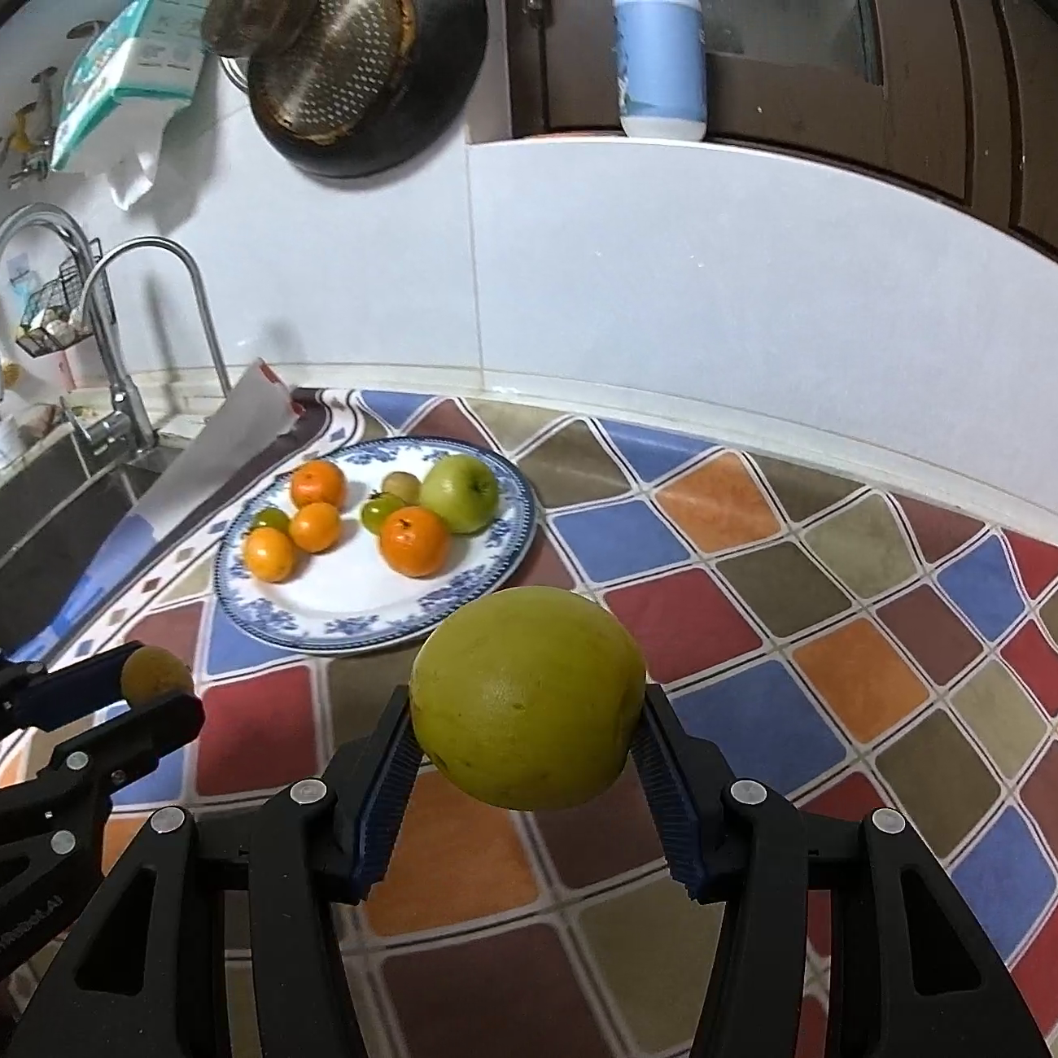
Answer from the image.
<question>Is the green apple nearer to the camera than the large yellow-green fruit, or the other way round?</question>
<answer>large yellow-green fruit</answer>
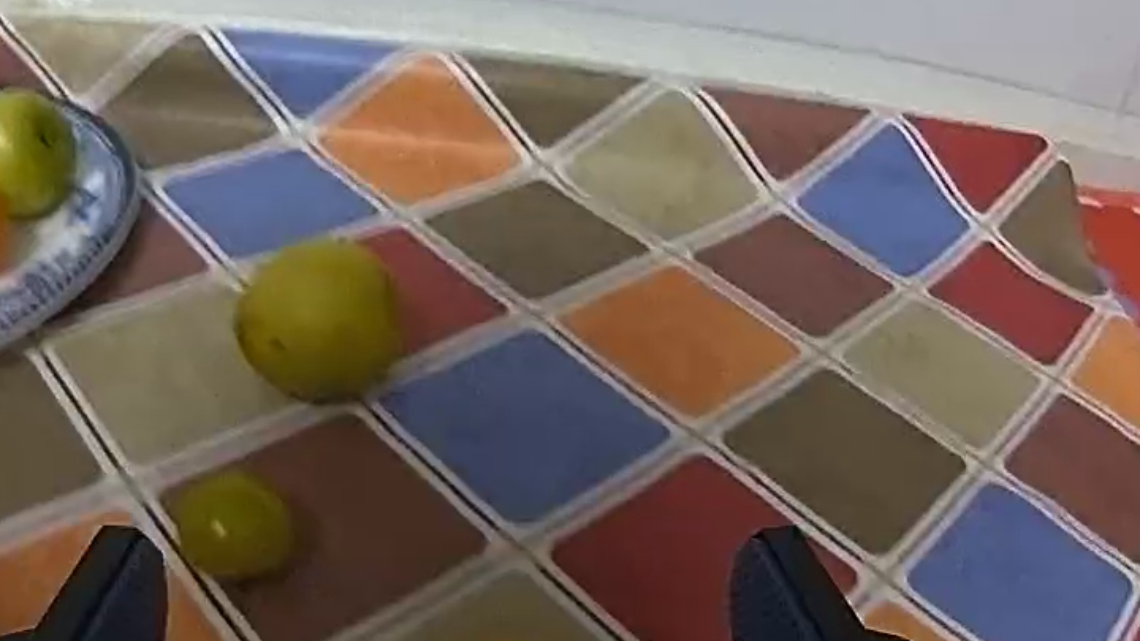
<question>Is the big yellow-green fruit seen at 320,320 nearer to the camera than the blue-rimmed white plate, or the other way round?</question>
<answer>big yellow-green fruit</answer>
